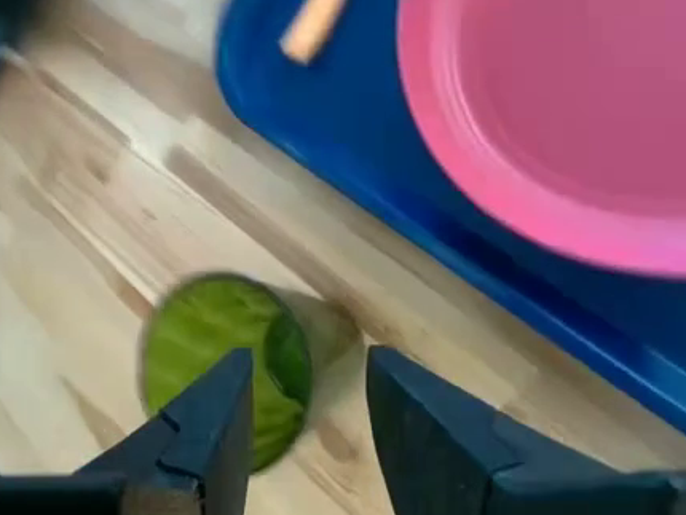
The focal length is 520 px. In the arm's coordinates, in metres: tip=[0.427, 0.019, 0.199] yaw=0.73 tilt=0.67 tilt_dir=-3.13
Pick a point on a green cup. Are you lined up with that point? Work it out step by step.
Green cup: pixel (222, 314)
Spot straight below the gripper: (476, 333)
Gap right in the picture ≈ -0.079 m
Gap up in the picture ≈ 0.010 m
Picture right, in the arm's axes = (cos(yaw), sin(yaw)) = (cos(0.73), sin(0.73)) = (0.745, 0.667)
Picture up, in the arm's axes = (-sin(yaw), cos(yaw)) = (-0.667, 0.745)
Move = gap right × picture right + gap up × picture up = -0.079 × (0.745, 0.667) + 0.010 × (-0.667, 0.745) = (-0.066, -0.045) m
Goal = tip + move = (0.427, 0.019) + (-0.066, -0.045) = (0.361, -0.026) m
Length of the move = √((-0.066)² + (-0.045)²) = 0.080 m
Lined up (within 0.02 m)? 0.080 ≥ 0.02, so no
